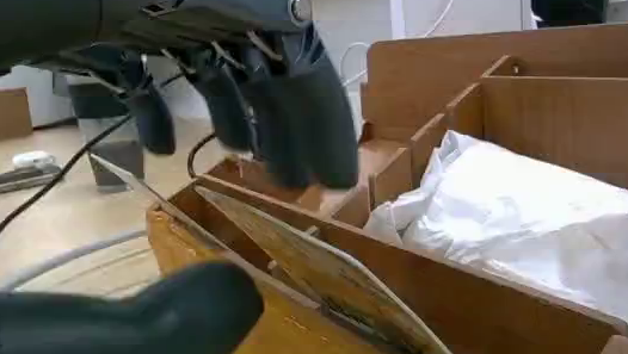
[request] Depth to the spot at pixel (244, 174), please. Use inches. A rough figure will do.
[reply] Approximately 11 in.
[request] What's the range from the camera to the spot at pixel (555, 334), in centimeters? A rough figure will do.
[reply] Approximately 13 cm.
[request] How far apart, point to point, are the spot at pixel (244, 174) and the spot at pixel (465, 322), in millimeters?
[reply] Approximately 155 mm.
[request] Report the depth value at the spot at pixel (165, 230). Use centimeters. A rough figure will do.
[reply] Approximately 23 cm.
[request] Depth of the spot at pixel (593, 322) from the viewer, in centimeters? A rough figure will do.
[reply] Approximately 12 cm.
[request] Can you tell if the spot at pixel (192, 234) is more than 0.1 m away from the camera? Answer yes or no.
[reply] Yes.
